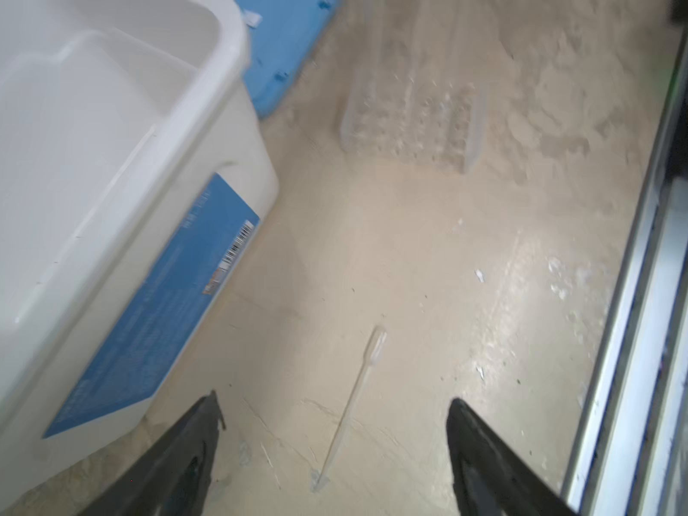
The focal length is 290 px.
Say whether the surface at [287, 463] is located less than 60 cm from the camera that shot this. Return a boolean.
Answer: True
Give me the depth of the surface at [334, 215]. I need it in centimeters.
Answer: 30.3 cm.
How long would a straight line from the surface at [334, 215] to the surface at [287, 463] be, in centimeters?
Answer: 22.1 cm.
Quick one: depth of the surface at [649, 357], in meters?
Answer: 0.259 m.
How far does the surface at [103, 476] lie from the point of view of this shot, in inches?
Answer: 10.5 in.
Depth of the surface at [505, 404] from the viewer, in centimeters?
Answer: 25.8 cm.
